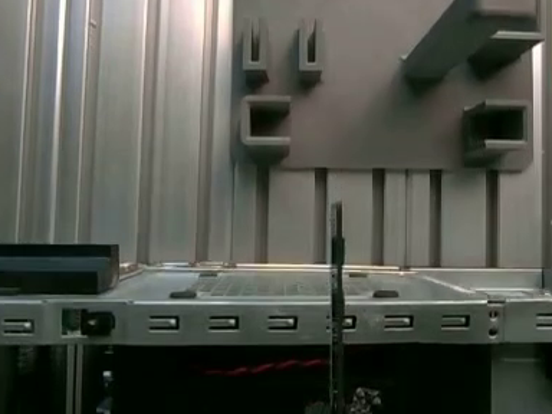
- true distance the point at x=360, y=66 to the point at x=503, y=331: 0.22 m.
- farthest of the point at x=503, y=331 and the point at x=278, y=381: The point at x=278, y=381.
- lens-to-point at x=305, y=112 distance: 0.38 m.
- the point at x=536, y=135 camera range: 0.39 m.
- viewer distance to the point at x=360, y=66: 0.38 m.
